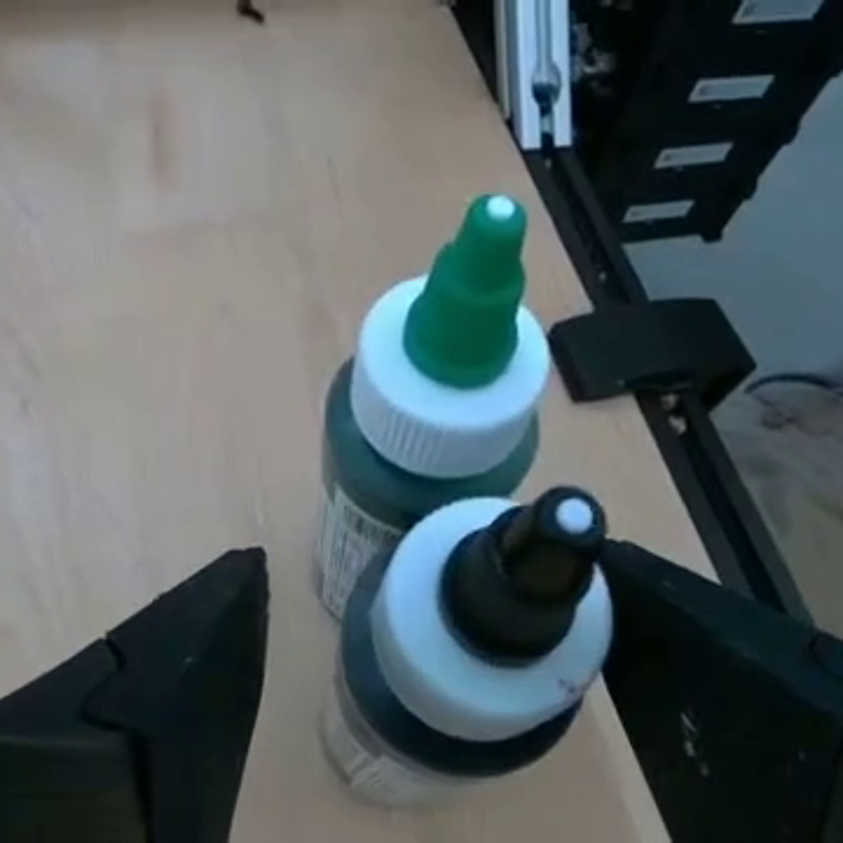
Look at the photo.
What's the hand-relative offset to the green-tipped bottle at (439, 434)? That's 0.1 centimetres to the right, 2.1 centimetres up and 0.4 centimetres back.
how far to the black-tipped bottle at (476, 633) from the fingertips I'd put it at 3.2 centimetres.
